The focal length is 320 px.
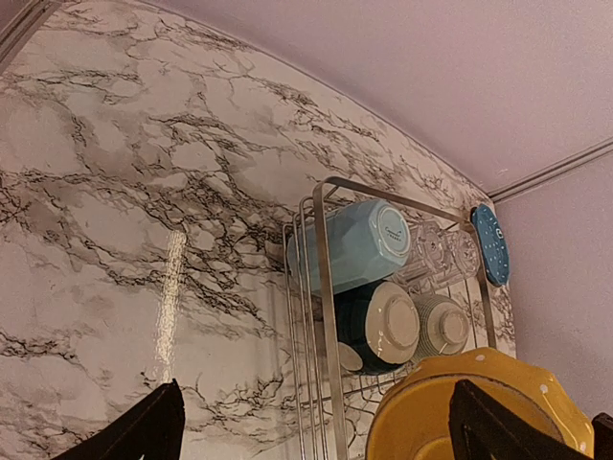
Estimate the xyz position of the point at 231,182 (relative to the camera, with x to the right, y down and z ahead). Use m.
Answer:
(-0.093, -0.061, 0.360)

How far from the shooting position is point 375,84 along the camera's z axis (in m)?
0.555

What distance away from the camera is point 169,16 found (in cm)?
37.4

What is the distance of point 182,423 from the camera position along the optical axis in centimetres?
9.2

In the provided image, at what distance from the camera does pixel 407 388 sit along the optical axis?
0.691 feet

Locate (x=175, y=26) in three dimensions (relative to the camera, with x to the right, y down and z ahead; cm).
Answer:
(-20.1, -30.8, 37.7)

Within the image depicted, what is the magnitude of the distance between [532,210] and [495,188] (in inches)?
5.21

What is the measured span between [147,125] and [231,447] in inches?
13.73

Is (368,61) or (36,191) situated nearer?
(36,191)

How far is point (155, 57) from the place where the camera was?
343 millimetres

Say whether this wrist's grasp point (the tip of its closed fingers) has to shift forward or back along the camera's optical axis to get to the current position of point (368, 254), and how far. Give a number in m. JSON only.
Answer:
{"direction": "forward", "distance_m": 0.178}

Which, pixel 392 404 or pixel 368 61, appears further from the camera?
pixel 368 61

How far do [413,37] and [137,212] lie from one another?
0.491m

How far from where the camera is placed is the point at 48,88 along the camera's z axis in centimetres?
24.8

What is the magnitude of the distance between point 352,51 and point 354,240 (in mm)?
386

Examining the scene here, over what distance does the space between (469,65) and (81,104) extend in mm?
611

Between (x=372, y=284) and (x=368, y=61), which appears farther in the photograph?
(x=368, y=61)

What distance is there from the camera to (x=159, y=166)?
1.021 ft

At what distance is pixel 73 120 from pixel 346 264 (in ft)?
1.044

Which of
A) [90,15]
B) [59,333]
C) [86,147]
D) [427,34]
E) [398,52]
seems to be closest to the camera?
[59,333]

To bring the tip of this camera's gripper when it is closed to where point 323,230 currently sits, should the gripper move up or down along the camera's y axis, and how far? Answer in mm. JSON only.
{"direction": "up", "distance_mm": 58}

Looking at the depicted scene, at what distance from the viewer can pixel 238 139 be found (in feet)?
1.263

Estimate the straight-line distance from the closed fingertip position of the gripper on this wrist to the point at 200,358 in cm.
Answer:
22.2

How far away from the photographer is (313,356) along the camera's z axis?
1.155 ft

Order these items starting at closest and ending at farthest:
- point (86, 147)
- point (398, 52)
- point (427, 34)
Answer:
point (86, 147)
point (427, 34)
point (398, 52)

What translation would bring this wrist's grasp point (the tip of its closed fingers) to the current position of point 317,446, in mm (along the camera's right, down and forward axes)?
(4, 184, 220)

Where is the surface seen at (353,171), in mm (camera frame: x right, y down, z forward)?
(65, -103, 502)
